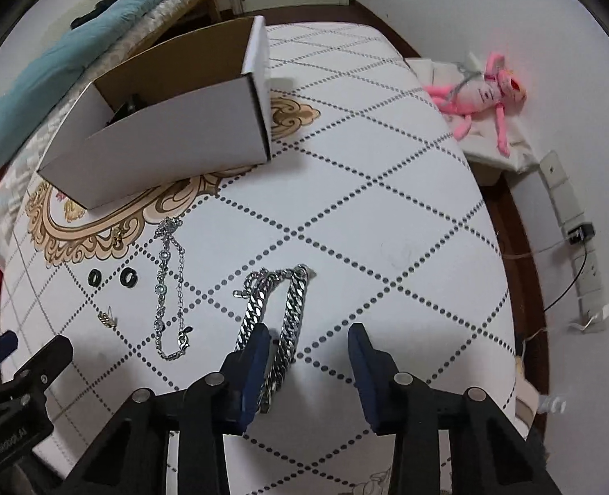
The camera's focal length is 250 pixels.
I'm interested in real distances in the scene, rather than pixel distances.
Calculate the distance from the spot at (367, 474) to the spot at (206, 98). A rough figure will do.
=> Roughly 9 inches in a straight line.
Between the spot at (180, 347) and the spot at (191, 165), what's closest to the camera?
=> That would be the spot at (180, 347).
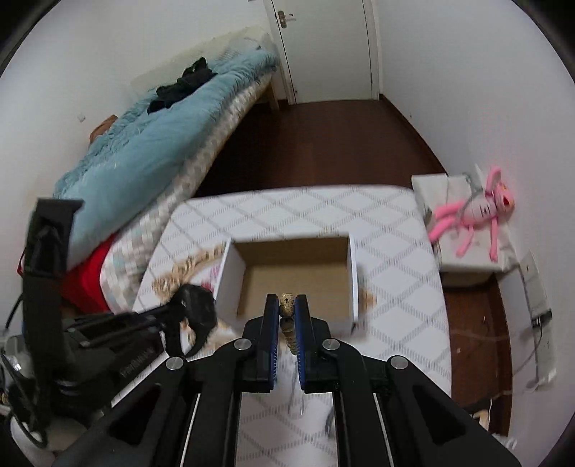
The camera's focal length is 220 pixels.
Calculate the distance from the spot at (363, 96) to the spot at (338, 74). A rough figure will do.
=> Roughly 14 inches in a straight line.
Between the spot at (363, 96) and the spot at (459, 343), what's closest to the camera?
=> That would be the spot at (459, 343).
